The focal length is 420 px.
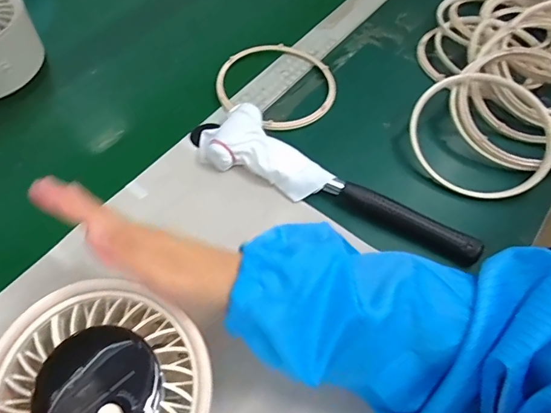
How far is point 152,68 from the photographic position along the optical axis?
978 millimetres

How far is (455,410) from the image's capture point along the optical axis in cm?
28.3

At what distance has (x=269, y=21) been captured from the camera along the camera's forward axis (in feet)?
3.06

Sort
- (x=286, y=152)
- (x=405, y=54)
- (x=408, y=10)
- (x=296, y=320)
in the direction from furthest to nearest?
1. (x=408, y=10)
2. (x=405, y=54)
3. (x=286, y=152)
4. (x=296, y=320)

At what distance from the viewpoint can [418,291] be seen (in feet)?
0.90

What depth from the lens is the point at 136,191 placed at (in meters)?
0.41

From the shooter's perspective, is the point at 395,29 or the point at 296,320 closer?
the point at 296,320

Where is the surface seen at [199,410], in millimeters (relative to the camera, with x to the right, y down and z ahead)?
(-46, 124, 249)

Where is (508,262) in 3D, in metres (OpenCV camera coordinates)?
(0.148, 0.036, 0.286)

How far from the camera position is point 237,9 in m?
0.92

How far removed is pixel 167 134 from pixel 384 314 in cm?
89.7

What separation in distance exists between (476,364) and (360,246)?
142mm

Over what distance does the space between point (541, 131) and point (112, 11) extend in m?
0.84

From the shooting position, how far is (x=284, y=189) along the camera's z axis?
0.41 meters

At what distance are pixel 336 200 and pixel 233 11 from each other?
0.68m

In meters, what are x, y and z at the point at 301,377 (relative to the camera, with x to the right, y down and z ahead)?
(0.014, 0.097, 0.239)

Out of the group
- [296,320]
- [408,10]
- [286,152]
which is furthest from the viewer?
[408,10]

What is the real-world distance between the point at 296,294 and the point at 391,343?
7.4cm

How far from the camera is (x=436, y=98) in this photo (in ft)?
1.59

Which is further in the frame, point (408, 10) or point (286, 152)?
point (408, 10)

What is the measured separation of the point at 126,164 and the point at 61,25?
345mm

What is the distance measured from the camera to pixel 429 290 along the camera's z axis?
0.28 meters

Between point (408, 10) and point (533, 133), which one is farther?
point (408, 10)
